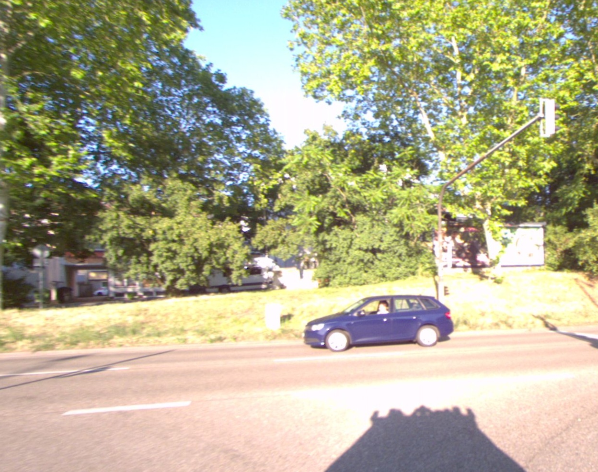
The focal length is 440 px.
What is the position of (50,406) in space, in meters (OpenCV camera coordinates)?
(-3.64, 2.65, 7.55)

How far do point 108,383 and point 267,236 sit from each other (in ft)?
67.8

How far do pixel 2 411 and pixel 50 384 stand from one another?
217cm

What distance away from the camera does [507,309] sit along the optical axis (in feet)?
56.2

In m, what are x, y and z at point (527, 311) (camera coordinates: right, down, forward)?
(9.78, 3.12, 16.79)

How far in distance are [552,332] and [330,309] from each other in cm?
865

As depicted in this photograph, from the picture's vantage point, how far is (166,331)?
16.2 metres

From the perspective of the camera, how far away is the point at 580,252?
72.9 ft

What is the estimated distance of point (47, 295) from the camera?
43.1 metres

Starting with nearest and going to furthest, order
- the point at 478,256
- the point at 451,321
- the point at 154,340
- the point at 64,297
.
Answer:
the point at 451,321 < the point at 154,340 < the point at 478,256 < the point at 64,297

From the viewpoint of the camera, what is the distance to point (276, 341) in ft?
46.2

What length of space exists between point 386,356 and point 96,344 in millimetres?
8669

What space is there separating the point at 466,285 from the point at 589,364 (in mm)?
12400

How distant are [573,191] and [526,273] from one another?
360 inches

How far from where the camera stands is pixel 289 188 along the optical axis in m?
28.3

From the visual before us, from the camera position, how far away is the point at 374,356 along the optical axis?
1073cm

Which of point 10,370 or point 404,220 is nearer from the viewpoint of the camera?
point 10,370

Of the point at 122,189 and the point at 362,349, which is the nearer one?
the point at 362,349

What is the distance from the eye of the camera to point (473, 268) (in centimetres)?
2591

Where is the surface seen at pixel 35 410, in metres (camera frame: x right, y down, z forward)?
(-3.73, 2.62, 7.32)

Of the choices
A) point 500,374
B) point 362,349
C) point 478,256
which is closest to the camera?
point 500,374

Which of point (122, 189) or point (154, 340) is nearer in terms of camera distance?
point (154, 340)

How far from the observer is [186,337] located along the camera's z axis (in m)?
14.9
